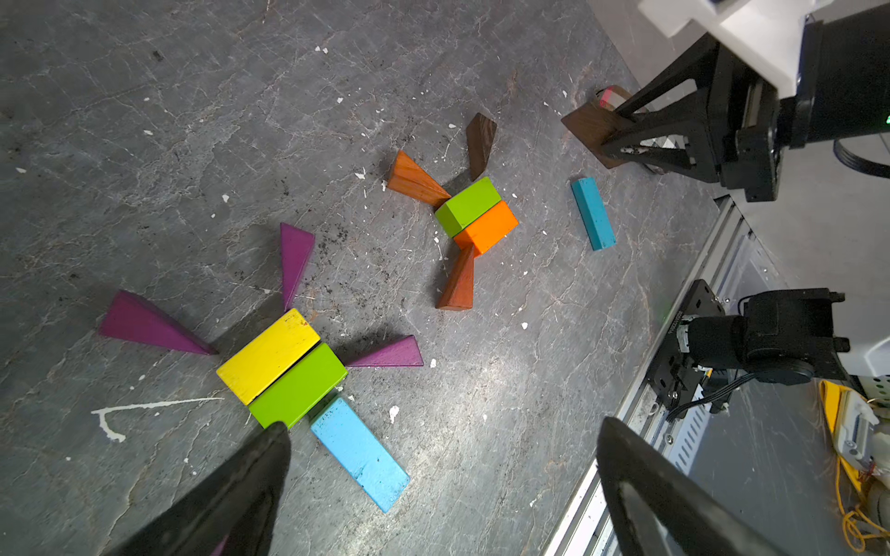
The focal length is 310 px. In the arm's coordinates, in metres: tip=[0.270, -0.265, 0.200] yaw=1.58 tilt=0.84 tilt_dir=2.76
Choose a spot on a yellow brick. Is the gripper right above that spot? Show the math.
Yellow brick: at (289, 338)
Where the gripper would land: (358, 394)
Offset right in the image ≈ -0.055 m
Offset up in the image ≈ 0.038 m
Image right, in the arm's axes = (cos(yaw), sin(yaw)) = (cos(1.58), sin(1.58)) = (-0.009, 1.000)
Image up, in the arm's axes = (-sin(yaw), cos(yaw)) = (-1.000, -0.009)
Move = offset right × image right + offset up × image up = -0.055 × (-0.009, 1.000) + 0.038 × (-1.000, -0.009) = (-0.038, -0.055) m
Target = tip + move = (0.270, -0.265) + (-0.038, -0.055) = (0.232, -0.320) m
Distance to move = √((-0.038)² + (-0.055)²) = 0.067 m
Lined up (within 0.02 m)? 0.067 ≥ 0.02, so no
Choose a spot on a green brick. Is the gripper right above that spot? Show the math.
Green brick: at (298, 390)
Where the gripper would land: (358, 394)
Offset right in the image ≈ -0.045 m
Offset up in the image ≈ 0.005 m
Image right, in the arm's axes = (cos(yaw), sin(yaw)) = (cos(1.58), sin(1.58)) = (-0.009, 1.000)
Image up, in the arm's axes = (-sin(yaw), cos(yaw)) = (-1.000, -0.009)
Move = offset right × image right + offset up × image up = -0.045 × (-0.009, 1.000) + 0.005 × (-1.000, -0.009) = (-0.005, -0.045) m
Target = tip + move = (0.270, -0.265) + (-0.005, -0.045) = (0.265, -0.310) m
Distance to move = √((-0.005)² + (-0.045)²) = 0.045 m
Lined up (within 0.02 m)? 0.045 ≥ 0.02, so no
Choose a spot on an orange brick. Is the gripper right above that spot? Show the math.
Orange brick: at (496, 223)
Where the gripper would land: (358, 394)
Offset right in the image ≈ 0.120 m
Offset up in the image ≈ 0.150 m
Image right, in the arm's axes = (cos(yaw), sin(yaw)) = (cos(1.58), sin(1.58)) = (-0.009, 1.000)
Image up, in the arm's axes = (-sin(yaw), cos(yaw)) = (-1.000, -0.009)
Move = offset right × image right + offset up × image up = 0.120 × (-0.009, 1.000) + 0.150 × (-1.000, -0.009) = (-0.151, 0.119) m
Target = tip + move = (0.270, -0.265) + (-0.151, 0.119) = (0.119, -0.146) m
Distance to move = √((-0.151)² + 0.119²) = 0.192 m
Lined up (within 0.02 m)? 0.192 ≥ 0.02, so no
